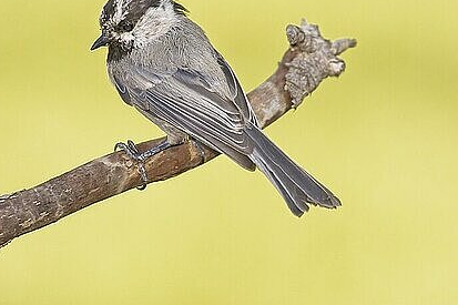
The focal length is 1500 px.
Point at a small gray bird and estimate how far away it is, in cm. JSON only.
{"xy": [191, 91], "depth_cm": 58.7}
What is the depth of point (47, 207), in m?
0.540
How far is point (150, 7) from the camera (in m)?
0.601
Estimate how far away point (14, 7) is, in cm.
72.4
